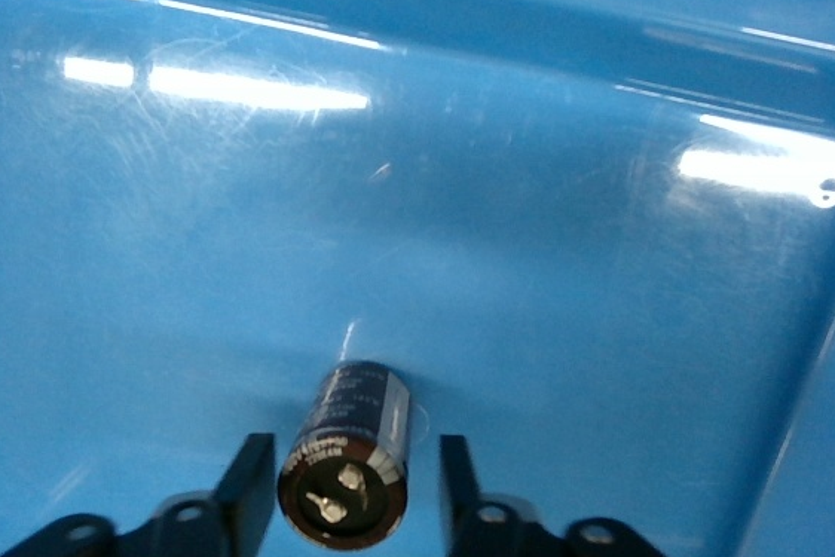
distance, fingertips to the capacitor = 1.4 in
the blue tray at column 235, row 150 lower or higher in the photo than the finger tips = higher
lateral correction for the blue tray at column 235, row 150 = left
